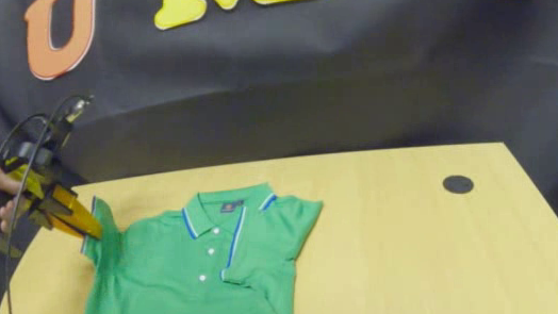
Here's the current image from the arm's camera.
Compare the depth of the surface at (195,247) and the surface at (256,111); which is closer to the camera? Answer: Out of the surface at (195,247) and the surface at (256,111), closest to the camera is the surface at (195,247).
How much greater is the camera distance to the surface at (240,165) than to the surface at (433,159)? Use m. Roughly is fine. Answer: Seen from the camera, the surface at (240,165) lies further off than the surface at (433,159) by about 0.15 m.
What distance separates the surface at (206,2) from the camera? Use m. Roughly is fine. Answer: The camera sees the surface at (206,2) at a depth of 0.59 m.
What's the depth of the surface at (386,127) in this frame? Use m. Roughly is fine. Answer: The estimated depth of the surface at (386,127) from the camera is 0.65 m.
